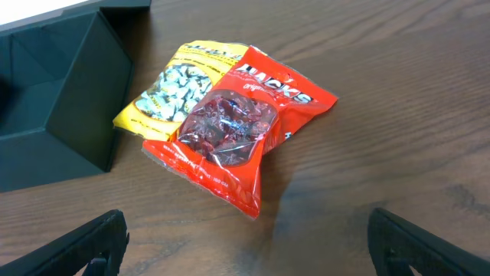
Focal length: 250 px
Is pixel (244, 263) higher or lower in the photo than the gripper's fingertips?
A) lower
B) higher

A

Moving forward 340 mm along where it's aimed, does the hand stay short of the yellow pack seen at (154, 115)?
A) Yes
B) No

B

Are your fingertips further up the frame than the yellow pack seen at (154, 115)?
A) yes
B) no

B

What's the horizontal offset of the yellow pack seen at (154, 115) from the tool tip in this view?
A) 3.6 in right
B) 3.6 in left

B

